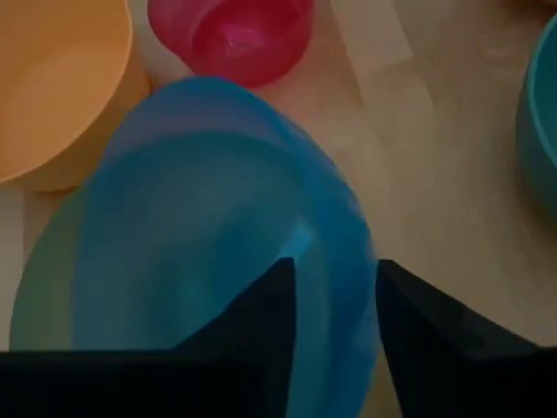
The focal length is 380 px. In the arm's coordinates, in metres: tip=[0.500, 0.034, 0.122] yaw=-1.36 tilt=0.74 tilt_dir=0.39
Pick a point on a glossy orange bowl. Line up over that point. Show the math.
Glossy orange bowl: pixel (34, 81)
Where the gripper would land: (346, 316)
Gap right in the picture ≈ -0.249 m
Gap up in the picture ≈ 0.191 m
Picture right, in the arm's axes = (cos(yaw), sin(yaw)) = (cos(-1.36), sin(-1.36)) = (0.209, -0.978)
Picture up, in the arm's axes = (-sin(yaw), cos(yaw)) = (0.978, 0.209)
Move = gap right · picture right + gap up · picture up = -0.249 · (0.209, -0.978) + 0.191 · (0.978, 0.209) = (0.135, 0.283) m
Goal = tip + move = (0.500, 0.034) + (0.135, 0.283) = (0.635, 0.317) m
Distance to move = √(0.135² + 0.283²) = 0.314 m
Lined up before moving (within 0.02 m)? 0.314 ≥ 0.02, so no
